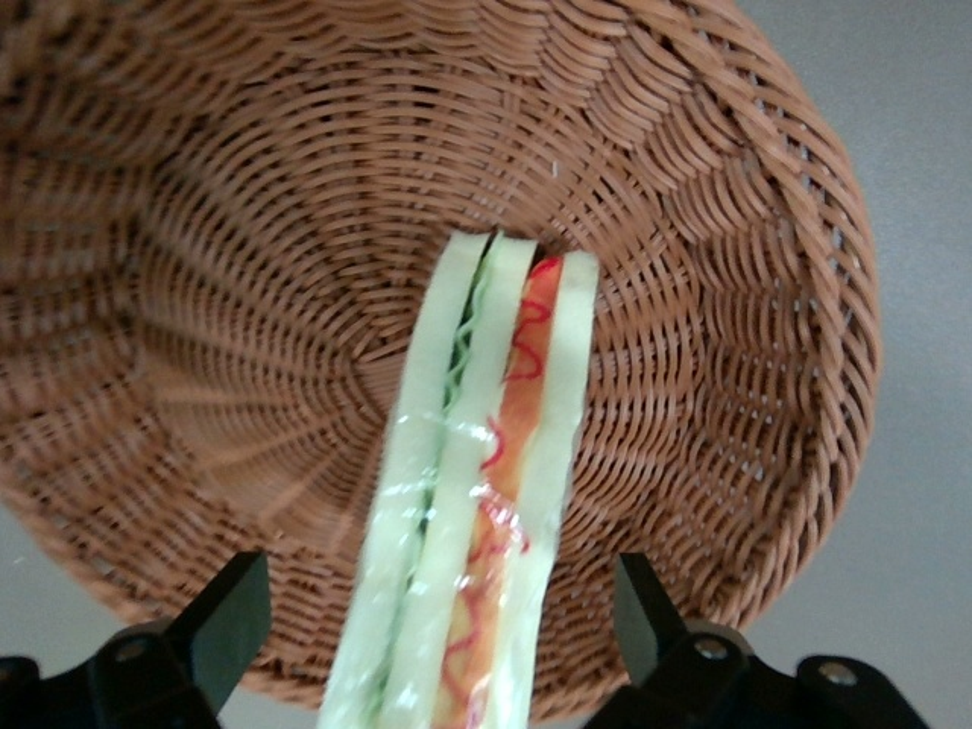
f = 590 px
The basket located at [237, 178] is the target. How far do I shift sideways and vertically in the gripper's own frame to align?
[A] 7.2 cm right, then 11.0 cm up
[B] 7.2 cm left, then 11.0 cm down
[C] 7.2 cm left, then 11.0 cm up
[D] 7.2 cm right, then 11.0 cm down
C
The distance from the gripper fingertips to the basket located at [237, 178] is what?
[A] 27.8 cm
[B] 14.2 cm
B
